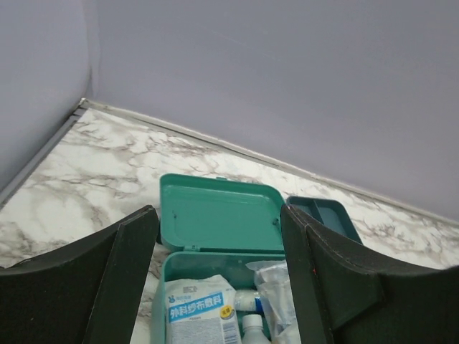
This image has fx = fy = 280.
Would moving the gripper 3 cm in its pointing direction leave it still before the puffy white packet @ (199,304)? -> no
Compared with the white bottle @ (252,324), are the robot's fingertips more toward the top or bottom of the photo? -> top
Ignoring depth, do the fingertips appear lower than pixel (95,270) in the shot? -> no
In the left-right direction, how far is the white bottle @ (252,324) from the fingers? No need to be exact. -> right 0.04 m
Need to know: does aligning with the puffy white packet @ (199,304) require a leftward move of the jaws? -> yes
